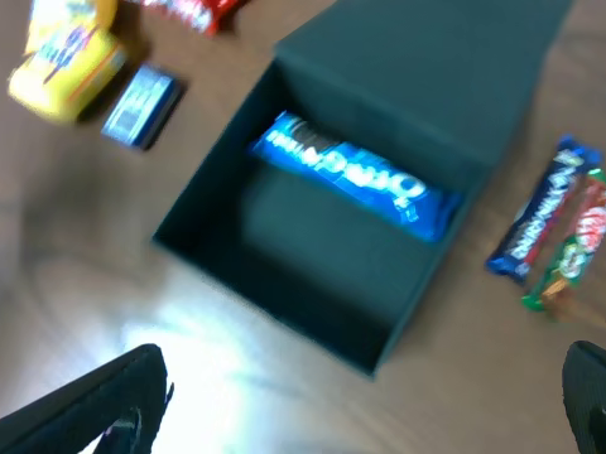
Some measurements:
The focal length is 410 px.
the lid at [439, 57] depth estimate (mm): 367
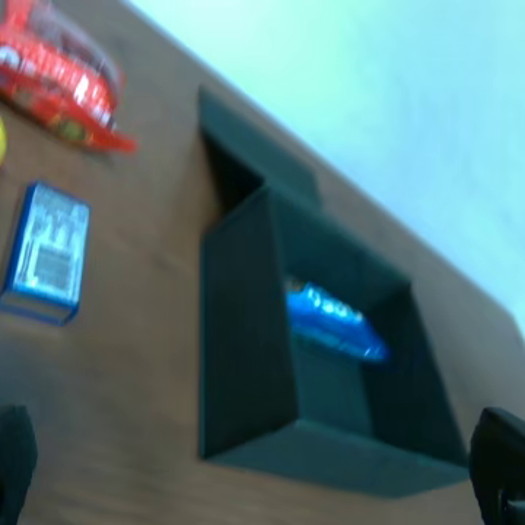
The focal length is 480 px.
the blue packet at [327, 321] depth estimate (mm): 398
